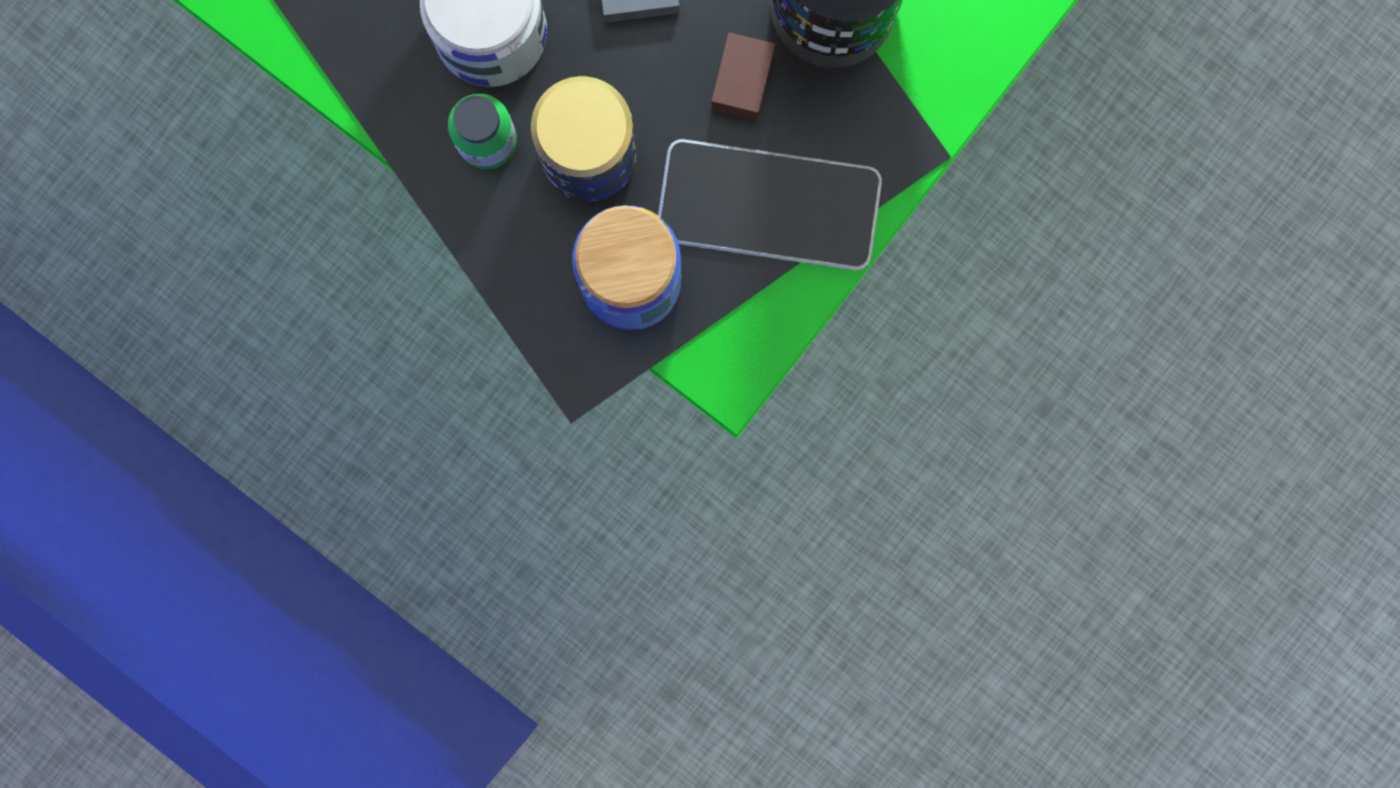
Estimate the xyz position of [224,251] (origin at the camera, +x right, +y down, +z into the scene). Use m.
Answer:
(-0.477, -0.143, 2.491)

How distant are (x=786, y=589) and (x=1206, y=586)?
419mm

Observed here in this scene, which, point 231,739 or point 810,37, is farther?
point 810,37

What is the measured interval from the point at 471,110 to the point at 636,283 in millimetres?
176

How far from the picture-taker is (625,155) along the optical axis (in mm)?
1623

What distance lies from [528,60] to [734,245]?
0.623ft

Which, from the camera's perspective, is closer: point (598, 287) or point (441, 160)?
point (598, 287)

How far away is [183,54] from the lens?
2.503 m

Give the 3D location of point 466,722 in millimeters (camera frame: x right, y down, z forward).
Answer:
(-196, 276, 2082)

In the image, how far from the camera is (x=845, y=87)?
5.691 ft

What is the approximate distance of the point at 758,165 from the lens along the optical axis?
172.3 cm

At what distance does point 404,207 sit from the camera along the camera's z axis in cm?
249.5

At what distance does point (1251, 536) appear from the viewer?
2.477m

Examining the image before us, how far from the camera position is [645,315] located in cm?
163.2

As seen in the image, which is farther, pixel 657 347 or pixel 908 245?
pixel 908 245

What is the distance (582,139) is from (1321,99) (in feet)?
3.763

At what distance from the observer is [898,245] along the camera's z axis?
2.494 meters
